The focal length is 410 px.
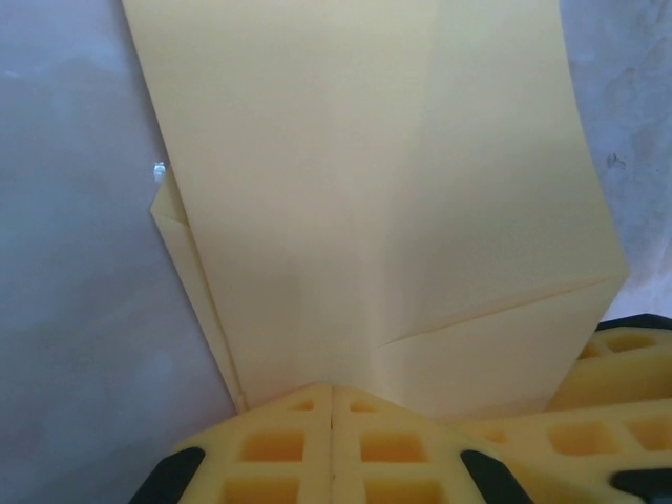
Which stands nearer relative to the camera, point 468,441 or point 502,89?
point 468,441

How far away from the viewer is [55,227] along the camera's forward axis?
0.202ft

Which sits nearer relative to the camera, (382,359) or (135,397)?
(135,397)

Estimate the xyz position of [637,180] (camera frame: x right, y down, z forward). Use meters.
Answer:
(0.119, -0.029, 0.158)

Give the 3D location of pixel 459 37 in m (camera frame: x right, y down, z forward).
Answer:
(0.030, -0.050, 0.095)

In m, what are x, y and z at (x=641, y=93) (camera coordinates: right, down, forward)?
(0.111, -0.058, 0.146)

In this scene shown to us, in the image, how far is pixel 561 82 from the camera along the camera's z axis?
117 mm

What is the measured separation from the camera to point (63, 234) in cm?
6.2

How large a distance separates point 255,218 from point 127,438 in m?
0.046

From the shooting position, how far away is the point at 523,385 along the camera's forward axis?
0.096 m

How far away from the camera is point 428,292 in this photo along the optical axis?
0.100 metres

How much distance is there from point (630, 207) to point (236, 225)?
0.520ft

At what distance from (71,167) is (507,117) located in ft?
0.326

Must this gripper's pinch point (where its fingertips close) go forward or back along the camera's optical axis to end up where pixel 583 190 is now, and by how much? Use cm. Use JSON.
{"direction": "forward", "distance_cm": 3.7}

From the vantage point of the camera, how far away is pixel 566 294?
0.107 metres

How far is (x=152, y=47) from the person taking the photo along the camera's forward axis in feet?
0.207

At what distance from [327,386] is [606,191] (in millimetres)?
126

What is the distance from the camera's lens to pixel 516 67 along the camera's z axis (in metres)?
0.106

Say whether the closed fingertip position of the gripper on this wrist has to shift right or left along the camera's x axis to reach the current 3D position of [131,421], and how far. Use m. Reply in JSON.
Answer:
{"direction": "left", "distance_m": 0.036}

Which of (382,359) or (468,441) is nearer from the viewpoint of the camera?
(468,441)

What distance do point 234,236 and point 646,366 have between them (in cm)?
9.0

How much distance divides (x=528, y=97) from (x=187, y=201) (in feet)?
0.310

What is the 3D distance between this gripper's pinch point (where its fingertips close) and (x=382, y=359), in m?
0.016

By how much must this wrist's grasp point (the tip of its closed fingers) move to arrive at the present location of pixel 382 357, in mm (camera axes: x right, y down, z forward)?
(12, -10, 3)

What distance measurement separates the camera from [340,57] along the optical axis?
0.080 meters
